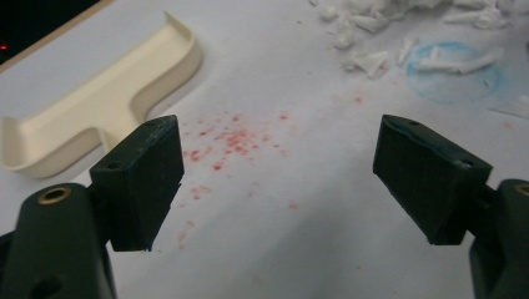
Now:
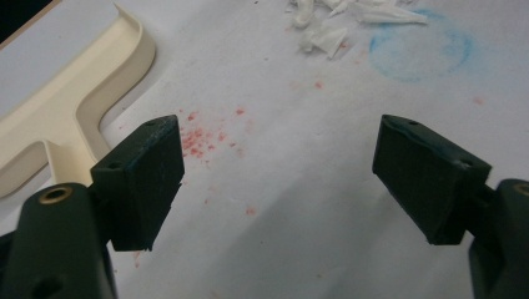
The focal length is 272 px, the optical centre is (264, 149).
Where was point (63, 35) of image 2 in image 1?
[109, 35]
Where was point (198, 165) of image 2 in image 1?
[243, 161]
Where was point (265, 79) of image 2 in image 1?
[307, 90]
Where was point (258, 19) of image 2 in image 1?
[302, 37]
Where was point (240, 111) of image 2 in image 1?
[284, 117]
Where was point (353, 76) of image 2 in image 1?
[391, 95]
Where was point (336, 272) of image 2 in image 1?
[374, 265]
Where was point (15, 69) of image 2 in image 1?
[62, 62]
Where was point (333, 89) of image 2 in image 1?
[373, 104]
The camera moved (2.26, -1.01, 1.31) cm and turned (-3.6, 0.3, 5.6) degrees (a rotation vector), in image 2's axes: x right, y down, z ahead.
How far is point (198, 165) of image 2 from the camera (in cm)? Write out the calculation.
In image 1: (243, 161)
Lens distortion: small
With the camera's turn undone = (243, 161) rotated by (3.6, -0.3, -5.6) degrees = (242, 146)
Disparity in x = 242 - 198 = 44 px
Pixels from centre = 242 - 264 = -22 px
Depth = (focal length · move right - pixels from centre · move ahead) / disparity = (272 · 2.26 - (-22) · 1.31) / 44 = (614.72 - (-28.82)) / 44 = 643.54 / 44 = 14.6 cm
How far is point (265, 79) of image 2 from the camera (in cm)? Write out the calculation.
In image 1: (307, 90)
Lens distortion: small
With the camera's turn undone = (307, 90) rotated by (3.6, -0.3, -5.6) degrees = (299, 68)
Disparity in x = 299 - 265 = 34 px
Pixels from centre = 299 - 264 = 35 px
Depth = (focal length · move right - pixels from centre · move ahead) / disparity = (272 · 2.26 - 35 · 1.31) / 34 = (614.72 - 45.85) / 34 = 568.87 / 34 = 16.7 cm
